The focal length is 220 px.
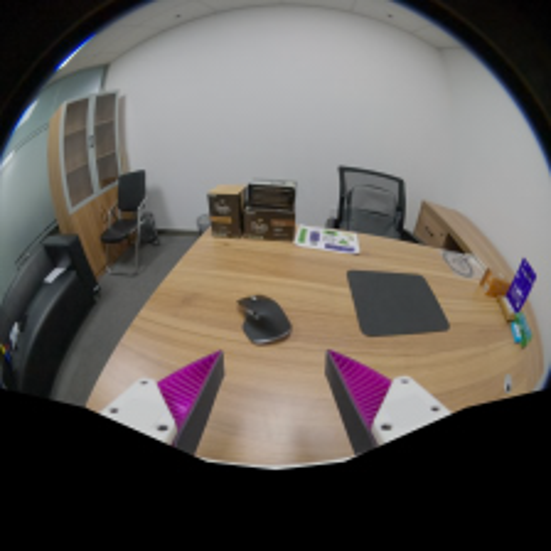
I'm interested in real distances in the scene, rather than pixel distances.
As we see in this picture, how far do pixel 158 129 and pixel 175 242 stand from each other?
122.8cm

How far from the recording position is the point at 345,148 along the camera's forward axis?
4.736 ft

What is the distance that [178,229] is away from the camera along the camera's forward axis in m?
2.167

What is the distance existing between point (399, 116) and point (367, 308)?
171.6 cm

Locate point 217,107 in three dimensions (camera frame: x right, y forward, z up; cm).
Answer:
(-48.7, 133.5, 140.3)

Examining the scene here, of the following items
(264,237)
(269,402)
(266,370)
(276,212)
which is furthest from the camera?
(264,237)

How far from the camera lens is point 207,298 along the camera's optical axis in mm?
449

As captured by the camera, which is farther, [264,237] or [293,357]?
[264,237]

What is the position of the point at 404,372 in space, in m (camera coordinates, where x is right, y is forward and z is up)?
(0.234, 0.309, -0.178)

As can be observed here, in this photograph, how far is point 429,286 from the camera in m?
0.487

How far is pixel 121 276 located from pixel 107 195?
81.9 centimetres

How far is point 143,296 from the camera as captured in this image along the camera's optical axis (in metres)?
1.448

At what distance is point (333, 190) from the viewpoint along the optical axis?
5.538 feet

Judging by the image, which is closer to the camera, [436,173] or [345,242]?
[345,242]

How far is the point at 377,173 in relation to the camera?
1.049 meters

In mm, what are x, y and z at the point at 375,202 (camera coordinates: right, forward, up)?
(513, 986, 370)

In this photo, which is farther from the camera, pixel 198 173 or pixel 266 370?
pixel 198 173

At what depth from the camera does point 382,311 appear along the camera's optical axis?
0.424m

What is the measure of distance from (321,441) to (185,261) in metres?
0.522

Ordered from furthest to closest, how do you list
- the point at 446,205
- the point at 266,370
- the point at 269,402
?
1. the point at 446,205
2. the point at 266,370
3. the point at 269,402

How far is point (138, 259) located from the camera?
1.834 metres

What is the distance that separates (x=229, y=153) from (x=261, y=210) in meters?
1.382

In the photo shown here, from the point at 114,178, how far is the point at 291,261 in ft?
7.539
